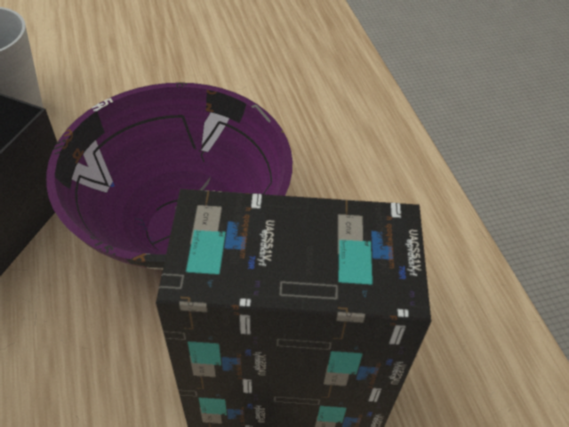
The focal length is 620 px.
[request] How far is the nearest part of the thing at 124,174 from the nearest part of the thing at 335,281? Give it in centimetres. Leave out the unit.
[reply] 2.4
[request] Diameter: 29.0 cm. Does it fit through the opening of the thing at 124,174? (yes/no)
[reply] No
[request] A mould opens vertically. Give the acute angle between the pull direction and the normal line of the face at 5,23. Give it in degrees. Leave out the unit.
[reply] 85
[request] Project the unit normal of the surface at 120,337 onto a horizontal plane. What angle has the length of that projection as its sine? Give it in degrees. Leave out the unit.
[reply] 0
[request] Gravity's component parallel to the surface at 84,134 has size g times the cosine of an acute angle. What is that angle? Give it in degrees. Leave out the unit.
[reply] 19
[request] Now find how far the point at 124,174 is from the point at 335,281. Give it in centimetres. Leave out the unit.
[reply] 24.6
